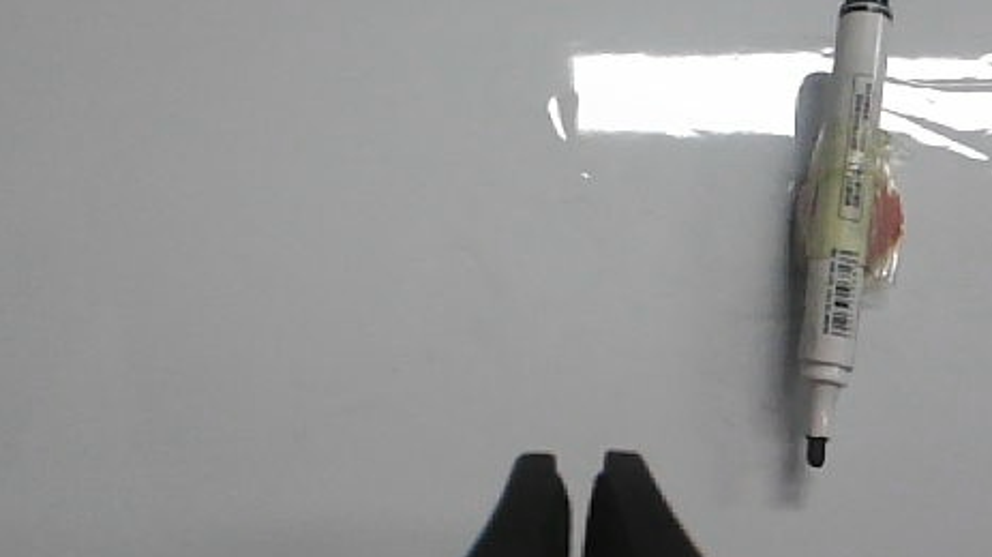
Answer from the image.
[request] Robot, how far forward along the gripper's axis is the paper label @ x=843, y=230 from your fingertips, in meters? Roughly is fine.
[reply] 0.17 meters
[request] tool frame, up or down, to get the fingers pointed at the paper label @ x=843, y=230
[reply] down
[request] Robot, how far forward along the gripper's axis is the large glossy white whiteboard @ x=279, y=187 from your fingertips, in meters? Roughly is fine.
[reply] 0.19 meters
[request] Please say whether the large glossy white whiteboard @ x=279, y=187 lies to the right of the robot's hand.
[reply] no
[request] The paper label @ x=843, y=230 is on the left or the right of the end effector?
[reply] right
